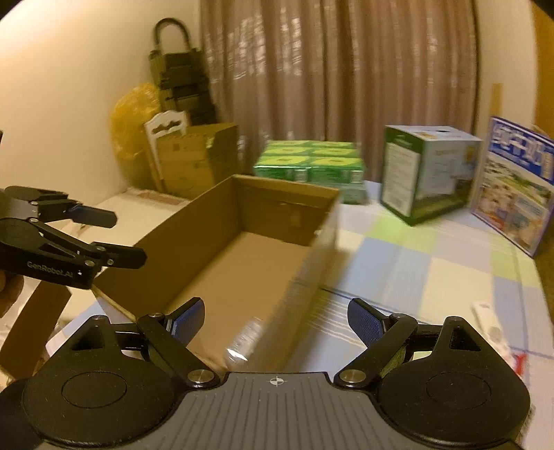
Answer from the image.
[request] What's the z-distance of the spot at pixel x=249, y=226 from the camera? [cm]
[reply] It's roughly 53 cm from the lens.
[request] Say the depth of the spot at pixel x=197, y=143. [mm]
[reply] Maybe 1146 mm.
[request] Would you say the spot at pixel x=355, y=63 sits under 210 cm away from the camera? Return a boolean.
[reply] true
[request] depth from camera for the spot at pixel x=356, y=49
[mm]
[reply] Depth: 1094 mm.
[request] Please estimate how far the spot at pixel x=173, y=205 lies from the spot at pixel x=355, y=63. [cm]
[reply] I'd say 127 cm.
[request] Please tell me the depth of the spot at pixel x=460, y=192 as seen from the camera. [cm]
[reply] The camera is 54 cm from the spot at pixel x=460, y=192.
